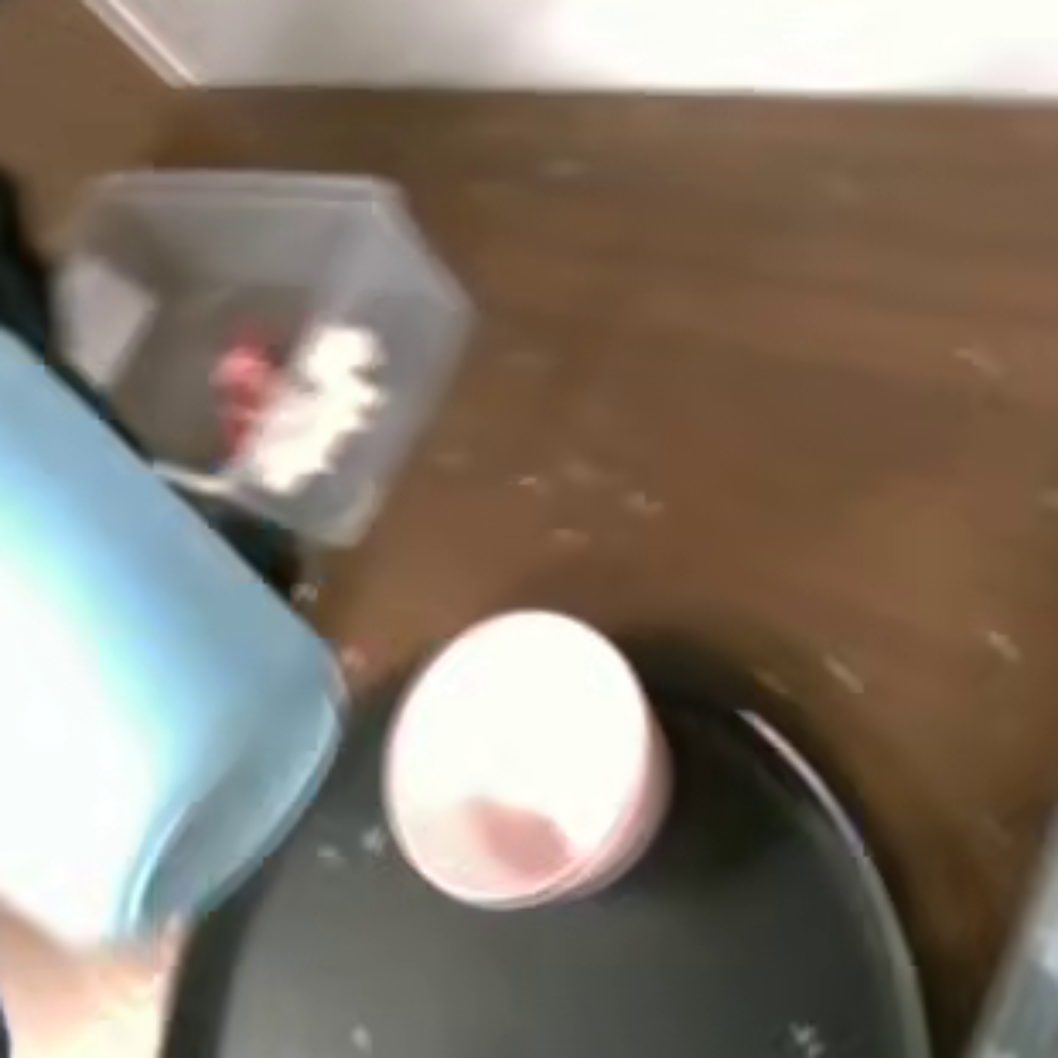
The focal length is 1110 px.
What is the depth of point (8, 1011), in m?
0.624
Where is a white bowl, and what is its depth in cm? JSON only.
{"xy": [523, 752], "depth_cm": 49.5}
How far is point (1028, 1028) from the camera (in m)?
0.278
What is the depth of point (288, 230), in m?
0.672
